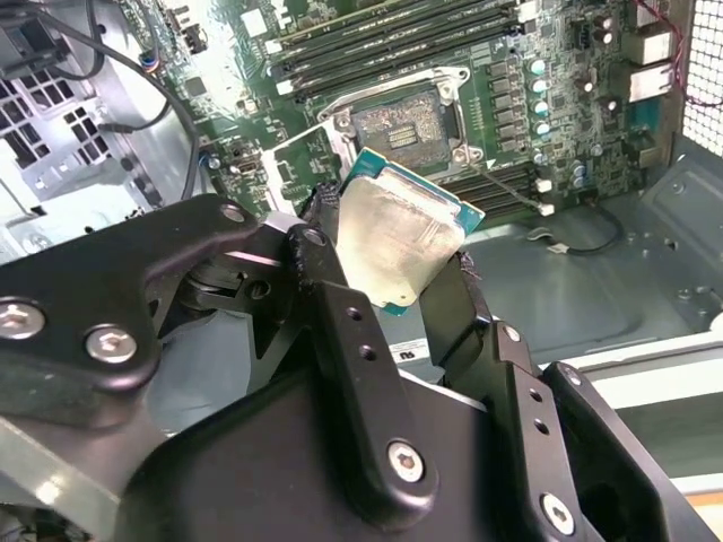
Along the camera's viewing axis, the spot at pixel (554, 49) is 275 mm out.
The cpu at pixel (394, 242) is at a depth of 146 mm.
Measured from the camera, the farther of the spot at pixel (530, 102) and the spot at pixel (491, 495) is the spot at pixel (530, 102).
